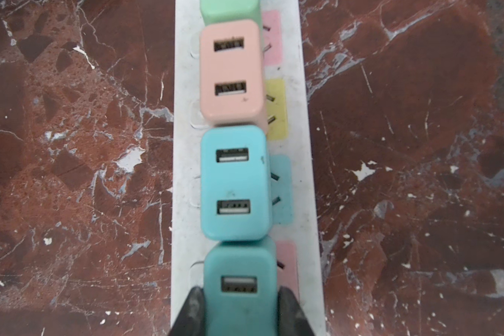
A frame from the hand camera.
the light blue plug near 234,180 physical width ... 2.5cm
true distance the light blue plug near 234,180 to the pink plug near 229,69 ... 4.2cm
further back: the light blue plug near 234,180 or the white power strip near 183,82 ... the white power strip
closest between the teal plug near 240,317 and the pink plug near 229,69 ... the teal plug
